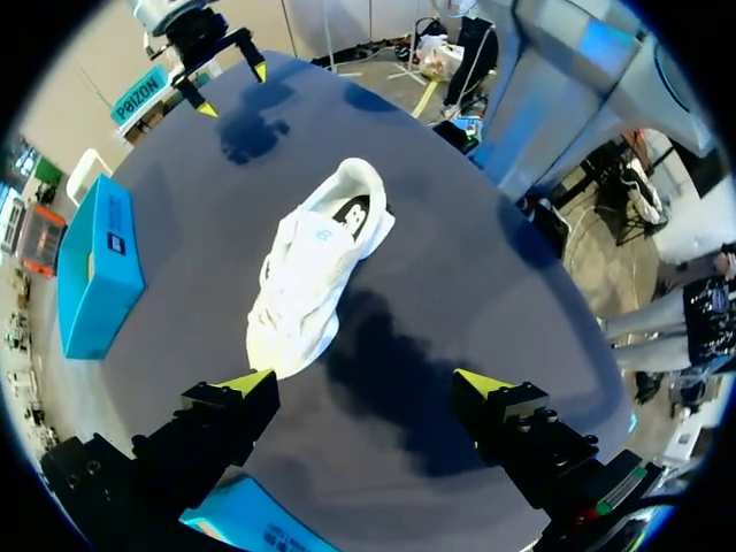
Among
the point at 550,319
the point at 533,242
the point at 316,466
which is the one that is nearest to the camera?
the point at 316,466

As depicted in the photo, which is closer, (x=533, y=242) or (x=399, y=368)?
(x=399, y=368)

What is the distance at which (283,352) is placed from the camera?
0.826 feet

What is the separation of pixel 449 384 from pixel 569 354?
0.237 meters

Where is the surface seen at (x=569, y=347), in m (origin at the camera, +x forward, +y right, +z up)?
(0.297, 0.350, -0.114)

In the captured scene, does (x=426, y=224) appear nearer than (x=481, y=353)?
No

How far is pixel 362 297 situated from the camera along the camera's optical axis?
0.330 meters

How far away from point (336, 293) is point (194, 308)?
0.262m

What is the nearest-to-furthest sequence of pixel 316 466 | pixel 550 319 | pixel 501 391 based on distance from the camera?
pixel 501 391
pixel 316 466
pixel 550 319

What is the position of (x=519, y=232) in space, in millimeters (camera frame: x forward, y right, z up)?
(345, 257, 82)

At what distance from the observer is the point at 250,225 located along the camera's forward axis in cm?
36.1

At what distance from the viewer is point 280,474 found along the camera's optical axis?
27.1cm

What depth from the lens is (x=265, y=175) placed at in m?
0.383

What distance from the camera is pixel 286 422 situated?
0.961 ft

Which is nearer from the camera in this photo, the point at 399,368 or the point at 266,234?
the point at 399,368

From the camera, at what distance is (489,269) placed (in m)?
0.333

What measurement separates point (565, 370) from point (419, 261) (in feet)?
1.061

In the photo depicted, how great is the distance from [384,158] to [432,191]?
10.3 cm

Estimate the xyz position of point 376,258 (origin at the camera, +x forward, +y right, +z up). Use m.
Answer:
(0.342, 0.015, 0.033)

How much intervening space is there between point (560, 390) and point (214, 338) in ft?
1.895

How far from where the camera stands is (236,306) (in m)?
0.332

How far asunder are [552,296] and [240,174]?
600 millimetres

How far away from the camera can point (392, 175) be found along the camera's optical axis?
373 mm
